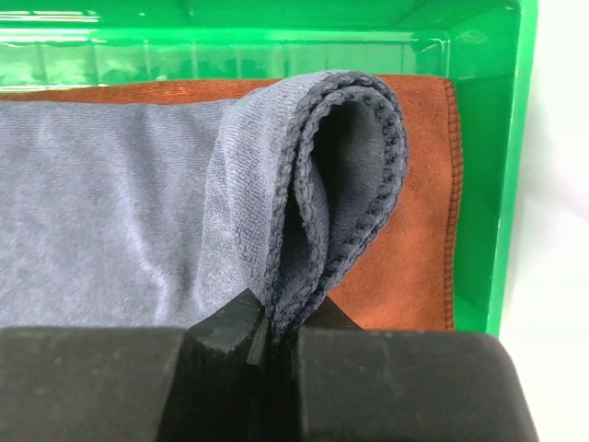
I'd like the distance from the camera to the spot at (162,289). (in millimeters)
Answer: 182mm
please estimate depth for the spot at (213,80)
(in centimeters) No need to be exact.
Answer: 18cm
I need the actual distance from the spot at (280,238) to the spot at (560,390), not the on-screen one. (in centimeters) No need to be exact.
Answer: 24cm
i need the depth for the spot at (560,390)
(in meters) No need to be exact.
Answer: 0.23m
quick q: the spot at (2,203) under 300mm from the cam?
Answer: yes
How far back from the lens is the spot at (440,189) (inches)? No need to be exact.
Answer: 8in
